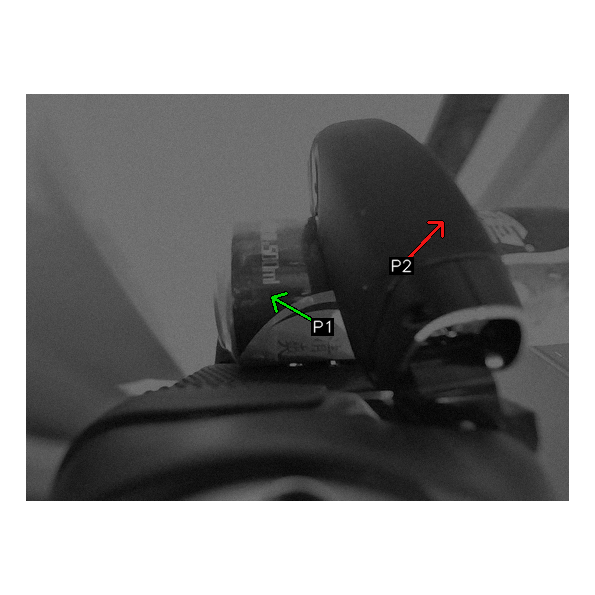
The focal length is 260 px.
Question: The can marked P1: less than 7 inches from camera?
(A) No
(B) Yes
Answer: (B) Yes

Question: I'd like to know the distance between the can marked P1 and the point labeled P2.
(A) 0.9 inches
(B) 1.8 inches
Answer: (B) 1.8 inches

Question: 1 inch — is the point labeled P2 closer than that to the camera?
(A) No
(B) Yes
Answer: (A) No

